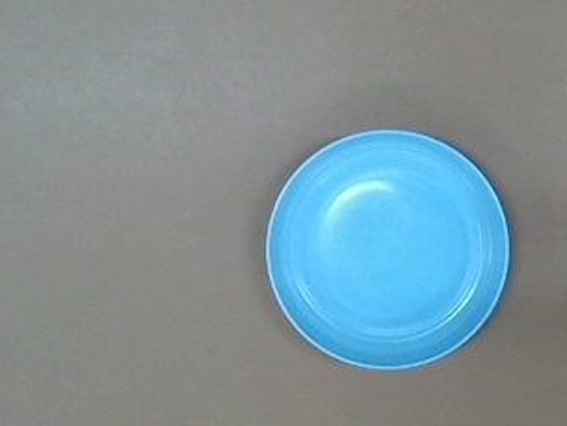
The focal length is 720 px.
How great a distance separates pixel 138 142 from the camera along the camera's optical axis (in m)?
0.632

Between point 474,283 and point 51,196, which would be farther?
point 51,196

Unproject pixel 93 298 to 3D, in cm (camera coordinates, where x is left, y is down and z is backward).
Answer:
(15.9, 7.4, -65.1)

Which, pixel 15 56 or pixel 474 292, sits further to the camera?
pixel 15 56

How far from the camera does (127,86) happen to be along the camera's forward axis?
0.628m

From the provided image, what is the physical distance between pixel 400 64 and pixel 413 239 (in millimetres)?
146

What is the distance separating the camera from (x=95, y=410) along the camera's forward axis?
0.662 metres

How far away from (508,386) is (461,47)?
295 mm

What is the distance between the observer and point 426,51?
0.590m

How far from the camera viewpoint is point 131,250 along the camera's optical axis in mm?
642

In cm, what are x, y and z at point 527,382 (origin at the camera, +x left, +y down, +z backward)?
(-21.4, 14.9, -60.5)

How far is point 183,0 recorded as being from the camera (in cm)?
61.5

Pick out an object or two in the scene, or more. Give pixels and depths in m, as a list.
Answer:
- sky blue plate [389, 252]: 0.607 m

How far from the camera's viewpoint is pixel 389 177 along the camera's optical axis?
0.601 metres

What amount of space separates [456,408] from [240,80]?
33.7 centimetres

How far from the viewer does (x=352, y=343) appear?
61.2 centimetres

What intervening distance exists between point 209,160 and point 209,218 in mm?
49
